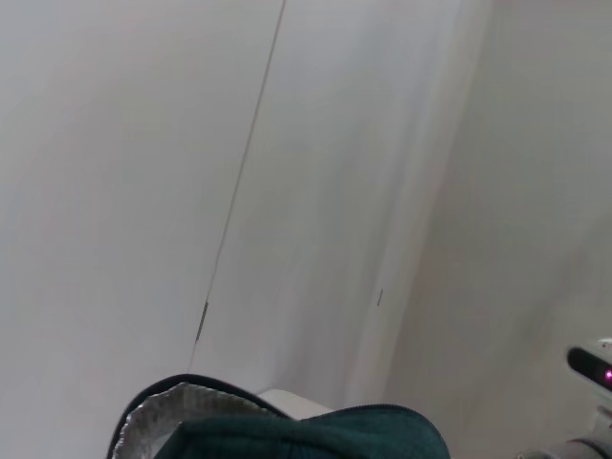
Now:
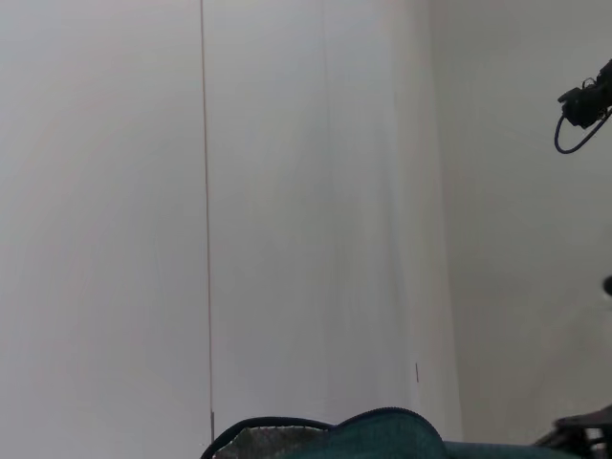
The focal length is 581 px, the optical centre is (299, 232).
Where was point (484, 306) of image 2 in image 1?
[456, 252]
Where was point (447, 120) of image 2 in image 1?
[490, 55]
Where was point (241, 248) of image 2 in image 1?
[277, 147]
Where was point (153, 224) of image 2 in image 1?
[206, 102]
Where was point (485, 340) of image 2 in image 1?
[444, 283]
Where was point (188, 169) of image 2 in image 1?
[255, 48]
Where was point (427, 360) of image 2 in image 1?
[390, 289]
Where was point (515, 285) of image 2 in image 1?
[493, 242]
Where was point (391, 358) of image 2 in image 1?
[364, 281]
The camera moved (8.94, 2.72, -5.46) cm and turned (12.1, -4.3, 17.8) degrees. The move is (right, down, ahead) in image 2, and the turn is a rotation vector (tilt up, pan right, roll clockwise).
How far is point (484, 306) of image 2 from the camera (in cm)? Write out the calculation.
Same point in image 1: (456, 252)
Lens distortion: small
With the camera's turn undone = (456, 252) rotated by (-12.1, 4.3, -17.8) degrees = (525, 319)
Parallax in x = 525 - 484 = 41 px
Pixels from centre = 525 - 299 = 226 px
Depth = (focal length * move right - pixels from centre * move ahead) / parallax = (581 * 8.94 - 226 * (-5.46)) / 41 = (5194.14 - (-1233.96)) / 41 = 6428.1 / 41 = 156.8 cm
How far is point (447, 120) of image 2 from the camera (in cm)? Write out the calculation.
Same point in image 1: (490, 55)
Lens distortion: small
With the camera's turn undone = (490, 55) rotated by (-12.1, 4.3, -17.8) degrees = (484, 124)
Parallax in x = 484 - 447 = 37 px
Pixels from centre = 484 - 299 = 185 px
Depth = (focal length * move right - pixels from centre * move ahead) / parallax = (581 * 8.94 - 185 * (-5.46)) / 37 = (5194.14 - (-1010.1)) / 37 = 6204.24 / 37 = 167.7 cm
